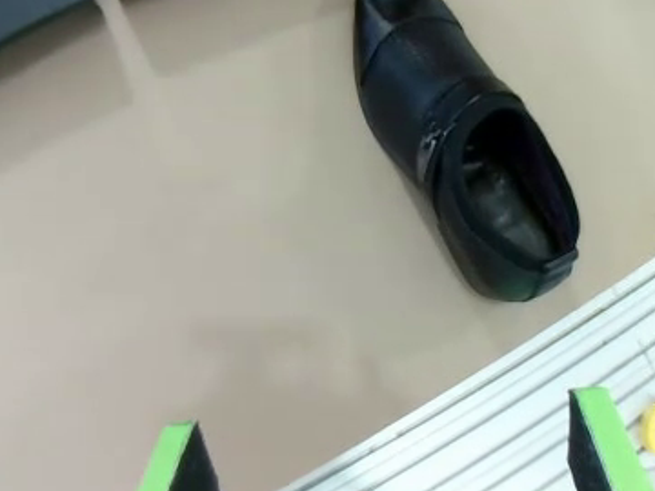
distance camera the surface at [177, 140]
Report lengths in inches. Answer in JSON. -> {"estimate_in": 18.6}
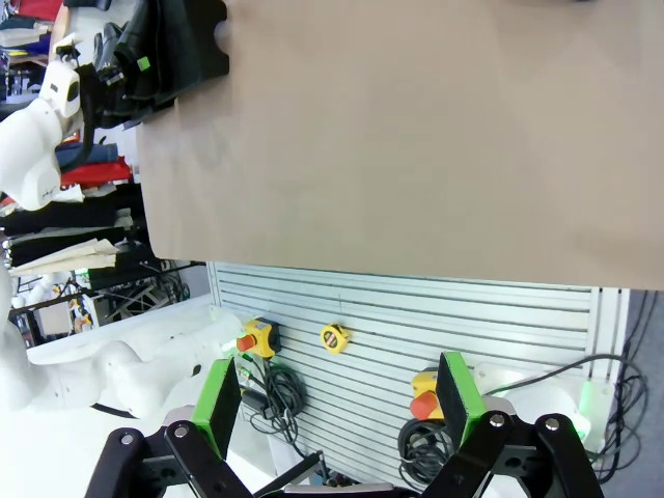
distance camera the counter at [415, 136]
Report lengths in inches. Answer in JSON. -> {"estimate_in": 17.1}
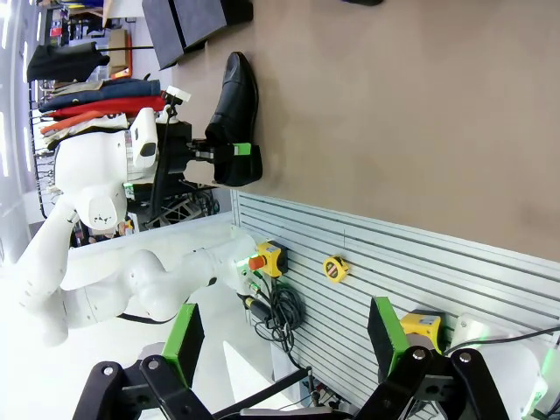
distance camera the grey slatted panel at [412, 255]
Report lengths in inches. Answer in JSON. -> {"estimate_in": 21.9}
